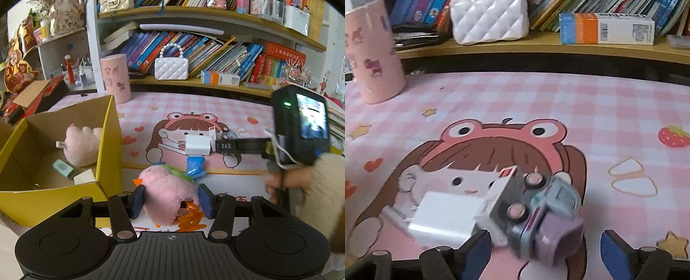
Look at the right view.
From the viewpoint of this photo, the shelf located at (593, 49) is 419 millimeters away.
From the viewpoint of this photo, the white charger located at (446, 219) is 198 millimeters away.
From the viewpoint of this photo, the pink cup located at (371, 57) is 407 millimeters away.
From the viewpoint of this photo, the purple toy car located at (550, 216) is 176 millimeters away.
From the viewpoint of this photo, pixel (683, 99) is 344 millimeters away.
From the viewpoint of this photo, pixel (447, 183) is 268 millimeters away.
